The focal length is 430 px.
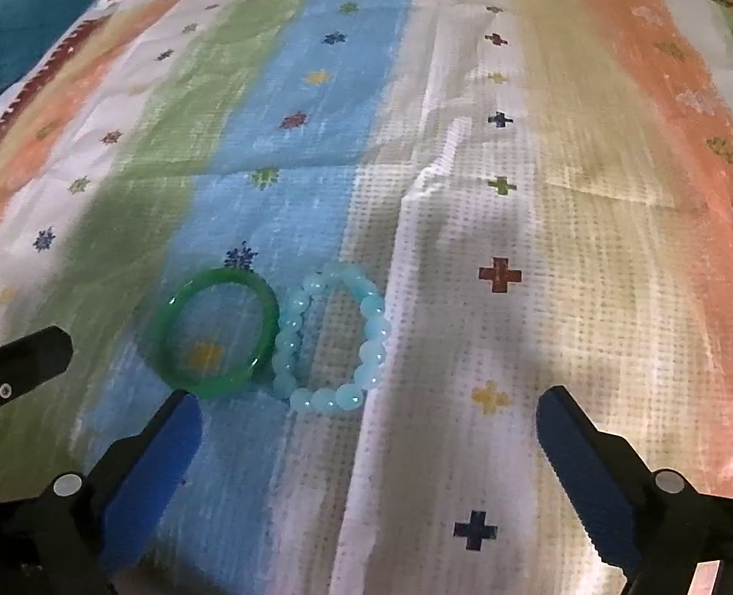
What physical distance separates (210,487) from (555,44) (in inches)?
15.59

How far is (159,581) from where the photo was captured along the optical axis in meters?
0.15

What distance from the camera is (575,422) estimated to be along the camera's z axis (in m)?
0.09

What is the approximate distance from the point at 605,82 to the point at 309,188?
0.24 m

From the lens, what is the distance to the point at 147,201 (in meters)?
0.27

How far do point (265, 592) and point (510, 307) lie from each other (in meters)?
0.17

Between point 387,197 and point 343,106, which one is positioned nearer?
point 387,197

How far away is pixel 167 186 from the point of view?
0.27 metres

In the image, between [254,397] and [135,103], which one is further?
[135,103]

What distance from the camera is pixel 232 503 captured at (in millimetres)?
169

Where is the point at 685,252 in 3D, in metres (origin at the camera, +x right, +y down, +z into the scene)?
(0.175, -0.023, 0.188)

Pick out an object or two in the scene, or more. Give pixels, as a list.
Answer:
- pale blue bead bracelet [332,341]

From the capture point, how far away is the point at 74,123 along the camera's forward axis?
13.45 inches

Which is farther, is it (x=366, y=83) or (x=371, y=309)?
(x=366, y=83)

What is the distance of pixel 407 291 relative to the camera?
201mm

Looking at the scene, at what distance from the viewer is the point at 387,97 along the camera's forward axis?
27.4 centimetres

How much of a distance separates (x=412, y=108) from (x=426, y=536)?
24.8 centimetres

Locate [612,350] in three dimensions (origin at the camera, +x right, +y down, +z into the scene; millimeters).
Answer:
(112, 25, 173)
